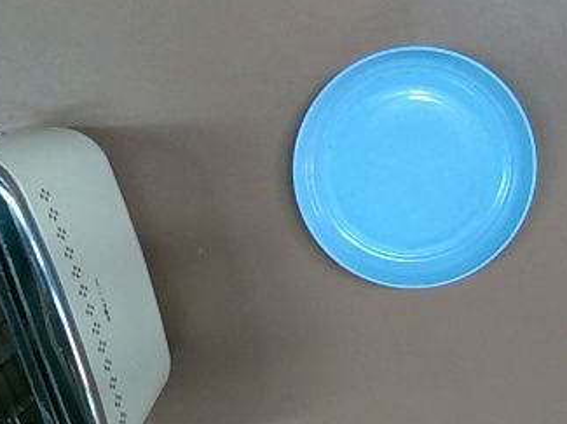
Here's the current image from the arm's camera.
In this image, is the blue plate located at x=416, y=159 narrower than 8cm? No.
the toaster located at x=9, y=231 or the blue plate located at x=416, y=159 nearer to camera The toaster.
